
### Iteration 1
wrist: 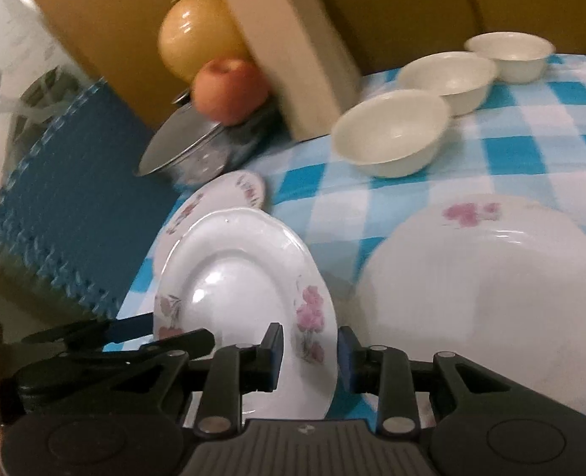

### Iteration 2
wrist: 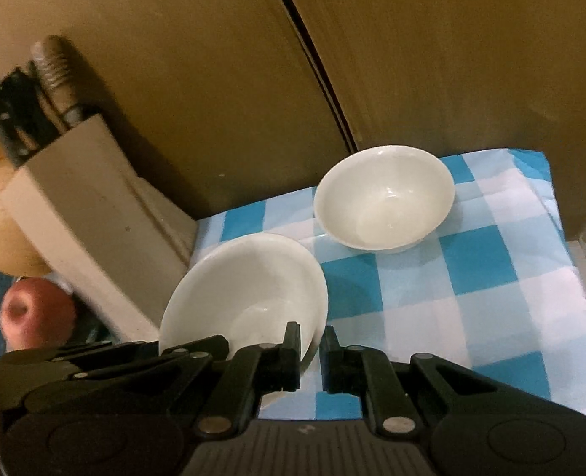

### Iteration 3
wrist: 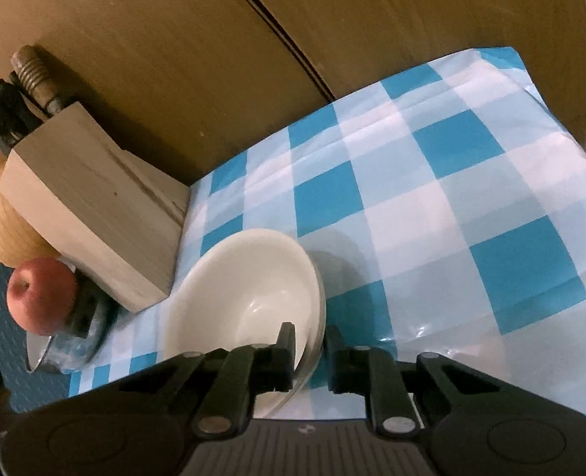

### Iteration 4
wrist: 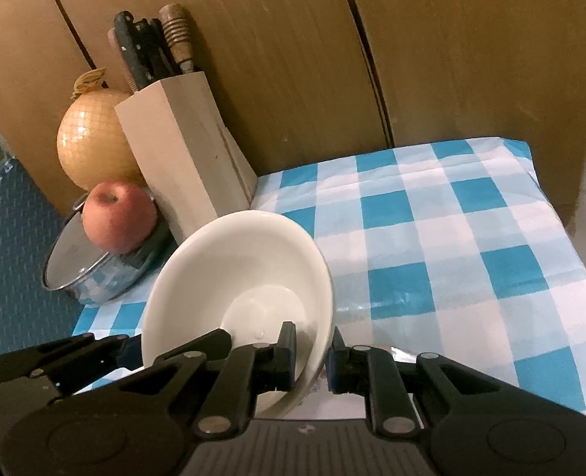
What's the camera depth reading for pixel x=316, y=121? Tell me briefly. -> It's about 41.9 cm away.
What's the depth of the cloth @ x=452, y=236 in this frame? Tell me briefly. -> Depth: 28.2 cm.
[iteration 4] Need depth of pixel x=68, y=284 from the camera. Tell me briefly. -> The camera is 32.6 cm from pixel x=68, y=284.
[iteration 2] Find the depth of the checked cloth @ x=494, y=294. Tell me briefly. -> Close to 19.4 cm.
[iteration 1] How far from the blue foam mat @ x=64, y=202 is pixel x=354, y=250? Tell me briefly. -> My estimate is 69.3 cm.
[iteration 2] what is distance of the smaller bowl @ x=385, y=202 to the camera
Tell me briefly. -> Approximately 28.5 cm.
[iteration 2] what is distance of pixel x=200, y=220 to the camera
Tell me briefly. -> Approximately 39.1 cm.
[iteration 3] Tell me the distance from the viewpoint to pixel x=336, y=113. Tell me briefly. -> Its depth is about 29.6 cm.
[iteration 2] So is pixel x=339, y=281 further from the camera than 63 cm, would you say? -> nope
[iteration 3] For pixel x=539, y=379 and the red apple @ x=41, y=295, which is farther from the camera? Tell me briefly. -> That's the red apple @ x=41, y=295.
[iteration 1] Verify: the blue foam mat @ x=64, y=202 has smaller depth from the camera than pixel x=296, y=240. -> nope
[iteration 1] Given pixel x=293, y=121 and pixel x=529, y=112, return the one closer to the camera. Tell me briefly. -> Pixel x=529, y=112 sits closer.
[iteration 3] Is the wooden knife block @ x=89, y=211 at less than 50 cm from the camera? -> yep
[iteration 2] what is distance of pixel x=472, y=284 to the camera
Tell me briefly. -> The camera is 20.6 cm from pixel x=472, y=284.
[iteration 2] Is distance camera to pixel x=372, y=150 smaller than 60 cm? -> yep
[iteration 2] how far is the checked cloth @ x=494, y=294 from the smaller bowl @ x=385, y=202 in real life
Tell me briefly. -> 13.3 cm
